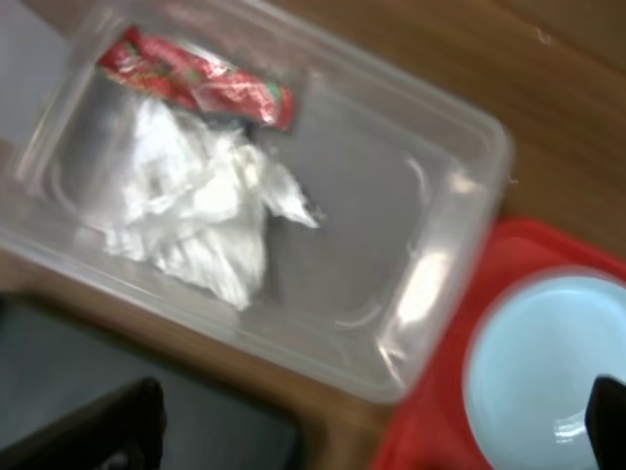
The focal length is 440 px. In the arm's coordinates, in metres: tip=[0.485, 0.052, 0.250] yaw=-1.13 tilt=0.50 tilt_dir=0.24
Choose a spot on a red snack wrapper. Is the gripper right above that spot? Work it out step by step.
Red snack wrapper: at (146, 61)
Where the gripper would land: (342, 295)
Gap right in the picture ≈ -0.148 m
Gap up in the picture ≈ 0.173 m
Picture right, in the arm's axes = (cos(yaw), sin(yaw)) = (cos(-1.13), sin(-1.13)) = (0.427, -0.904)
Picture up, in the arm's axes = (-sin(yaw), cos(yaw)) = (0.904, 0.427)
Move = gap right × picture right + gap up × picture up = -0.148 × (0.427, -0.904) + 0.173 × (0.904, 0.427) = (0.093, 0.208) m
Target = tip + move = (0.485, 0.052) + (0.093, 0.208) = (0.578, 0.260) m
Length of the move = √(0.093² + 0.208²) = 0.228 m
Lined up (within 0.02 m)? 0.228 ≥ 0.02, so no
